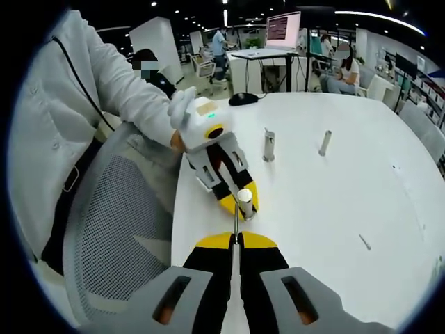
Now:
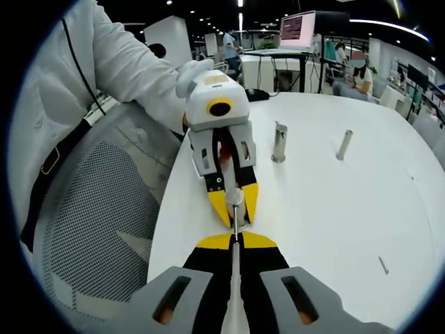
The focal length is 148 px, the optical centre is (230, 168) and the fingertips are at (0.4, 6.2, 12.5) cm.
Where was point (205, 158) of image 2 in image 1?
[207, 173]
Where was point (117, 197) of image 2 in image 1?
[133, 204]
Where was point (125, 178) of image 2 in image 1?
[137, 187]
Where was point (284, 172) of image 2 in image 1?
[274, 170]
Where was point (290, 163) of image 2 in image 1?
[279, 162]
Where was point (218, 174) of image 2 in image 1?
[222, 182]
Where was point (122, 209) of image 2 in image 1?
[139, 215]
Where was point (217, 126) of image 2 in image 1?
[210, 144]
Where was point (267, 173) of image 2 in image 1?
[260, 172]
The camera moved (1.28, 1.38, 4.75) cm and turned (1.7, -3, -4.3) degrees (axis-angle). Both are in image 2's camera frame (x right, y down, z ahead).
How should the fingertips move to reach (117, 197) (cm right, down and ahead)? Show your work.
Match in image 1: (133, 204)
Lens distortion: too large to triangulate
Estimated depth: about 19.0 cm
Right of the camera: about -18.9 cm
Down from the camera: about 4.9 cm
Offset = (right, down, depth) - fingertips = (-18.9, 4.9, 19.0) - (0.4, 6.2, 12.5) = (-19.3, -1.3, 6.5) cm
Between the fingers? no
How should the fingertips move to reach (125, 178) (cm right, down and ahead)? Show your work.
Match in image 1: (137, 187)
Lens distortion: too large to triangulate
Estimated depth: about 21.3 cm
Right of the camera: about -18.7 cm
Down from the camera: about 1.8 cm
Offset = (right, down, depth) - fingertips = (-18.7, 1.8, 21.3) - (0.4, 6.2, 12.5) = (-19.1, -4.4, 8.8) cm
Between the fingers? no
